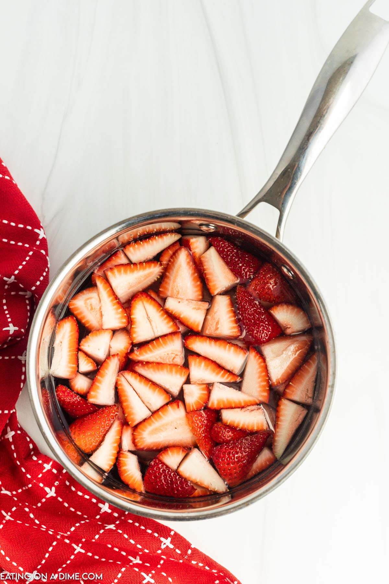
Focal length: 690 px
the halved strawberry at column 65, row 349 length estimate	0.036 m
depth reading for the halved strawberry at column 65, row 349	0.398 m
